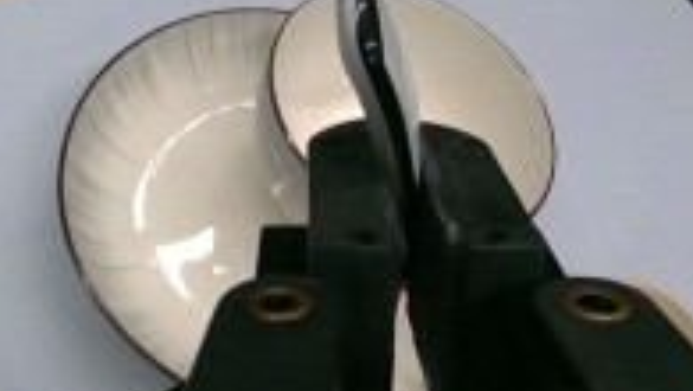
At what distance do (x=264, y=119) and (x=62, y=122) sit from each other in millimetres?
99

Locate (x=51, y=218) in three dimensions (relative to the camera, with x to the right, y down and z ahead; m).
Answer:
(-0.112, 0.009, 0.292)

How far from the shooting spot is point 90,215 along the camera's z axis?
277mm

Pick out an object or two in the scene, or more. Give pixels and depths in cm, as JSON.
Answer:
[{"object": "white ceramic spoon", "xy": [374, 65], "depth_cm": 9.8}, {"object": "white plate", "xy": [154, 165], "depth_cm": 30.8}]

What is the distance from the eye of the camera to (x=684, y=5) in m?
0.513

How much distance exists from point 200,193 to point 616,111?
247mm

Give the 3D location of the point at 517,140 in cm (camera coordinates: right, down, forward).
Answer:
(6.7, -2.2, 30.3)

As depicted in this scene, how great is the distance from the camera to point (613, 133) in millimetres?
421

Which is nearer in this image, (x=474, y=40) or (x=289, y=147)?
(x=289, y=147)

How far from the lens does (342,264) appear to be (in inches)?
3.31

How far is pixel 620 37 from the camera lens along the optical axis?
471 millimetres

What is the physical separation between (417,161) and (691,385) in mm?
49

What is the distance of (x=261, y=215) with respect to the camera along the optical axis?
0.314 meters

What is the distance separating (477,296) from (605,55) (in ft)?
1.340

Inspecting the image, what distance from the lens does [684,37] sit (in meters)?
0.494

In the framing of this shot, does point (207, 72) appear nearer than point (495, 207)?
No

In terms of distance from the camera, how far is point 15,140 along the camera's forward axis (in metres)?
0.304

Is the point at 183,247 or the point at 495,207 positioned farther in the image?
the point at 183,247
